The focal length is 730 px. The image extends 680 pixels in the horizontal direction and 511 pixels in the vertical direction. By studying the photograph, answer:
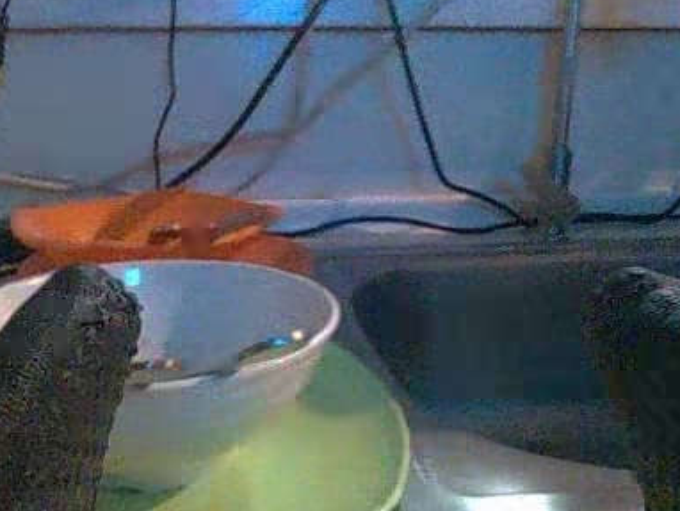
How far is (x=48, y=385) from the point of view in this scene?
7.3 cm

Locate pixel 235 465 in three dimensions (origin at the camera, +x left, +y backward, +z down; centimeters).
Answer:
(4.4, -30.4, 8.9)

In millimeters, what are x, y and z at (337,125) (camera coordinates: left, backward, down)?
(3, -668, -120)

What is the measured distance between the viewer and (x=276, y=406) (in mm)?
276

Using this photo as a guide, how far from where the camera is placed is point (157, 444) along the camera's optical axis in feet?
0.813

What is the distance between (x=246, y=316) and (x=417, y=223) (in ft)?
1.237

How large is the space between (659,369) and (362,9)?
59.0 cm

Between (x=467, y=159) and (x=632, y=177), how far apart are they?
183mm

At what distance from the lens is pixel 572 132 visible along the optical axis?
71.6 centimetres

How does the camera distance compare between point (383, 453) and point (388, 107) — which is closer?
point (383, 453)

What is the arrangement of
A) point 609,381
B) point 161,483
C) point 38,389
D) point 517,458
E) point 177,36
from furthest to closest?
point 177,36, point 517,458, point 161,483, point 609,381, point 38,389

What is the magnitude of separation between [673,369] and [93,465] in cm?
6.7

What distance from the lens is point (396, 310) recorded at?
23.86 inches

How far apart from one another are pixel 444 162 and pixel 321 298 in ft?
1.321

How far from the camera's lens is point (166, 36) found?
0.615 m

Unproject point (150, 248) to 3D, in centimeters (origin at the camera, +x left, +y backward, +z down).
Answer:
(11.5, -43.4, -0.4)

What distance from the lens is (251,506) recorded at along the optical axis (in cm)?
27.7

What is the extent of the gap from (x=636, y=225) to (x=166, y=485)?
0.603m

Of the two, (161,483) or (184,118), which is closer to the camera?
(161,483)

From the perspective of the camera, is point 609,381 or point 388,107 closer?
point 609,381

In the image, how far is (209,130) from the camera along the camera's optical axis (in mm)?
641

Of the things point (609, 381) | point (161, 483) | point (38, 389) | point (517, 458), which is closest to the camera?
point (38, 389)

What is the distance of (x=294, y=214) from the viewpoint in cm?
68.8
